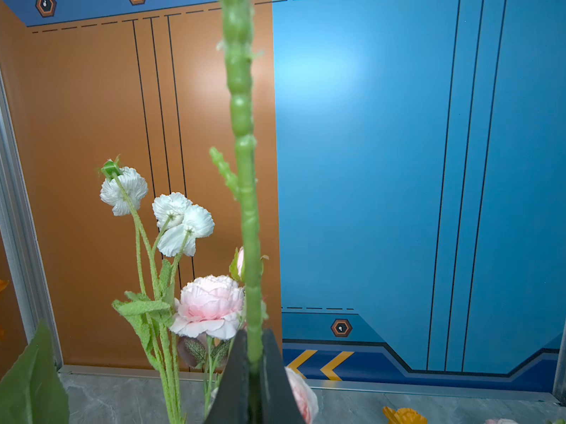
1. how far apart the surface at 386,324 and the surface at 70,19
906 millimeters.
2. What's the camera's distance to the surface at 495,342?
578 millimeters.
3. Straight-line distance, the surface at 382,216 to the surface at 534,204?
274 millimeters.
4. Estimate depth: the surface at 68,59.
439 millimeters.
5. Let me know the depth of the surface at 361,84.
465 millimeters.
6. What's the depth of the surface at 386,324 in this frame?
571 millimeters.
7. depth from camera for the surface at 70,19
424 millimeters.
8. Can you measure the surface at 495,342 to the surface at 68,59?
1070 millimeters.
